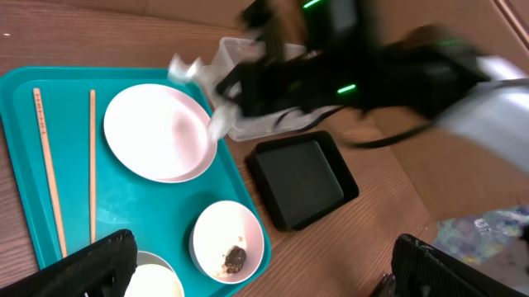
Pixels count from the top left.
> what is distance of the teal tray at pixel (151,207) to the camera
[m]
0.401 metres or so.
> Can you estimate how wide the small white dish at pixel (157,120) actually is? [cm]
18.2 centimetres wide.
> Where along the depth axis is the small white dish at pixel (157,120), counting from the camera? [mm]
About 465 millimetres.
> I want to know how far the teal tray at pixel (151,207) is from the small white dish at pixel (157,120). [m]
I get 0.152 metres.
